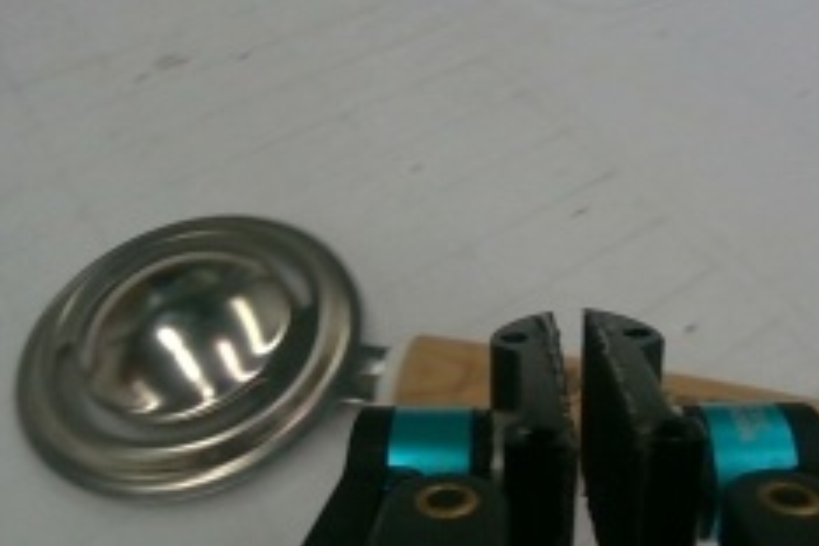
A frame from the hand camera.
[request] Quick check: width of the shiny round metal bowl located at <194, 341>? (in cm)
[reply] ~7.2 cm
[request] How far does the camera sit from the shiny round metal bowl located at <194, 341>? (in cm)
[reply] ~16.1 cm
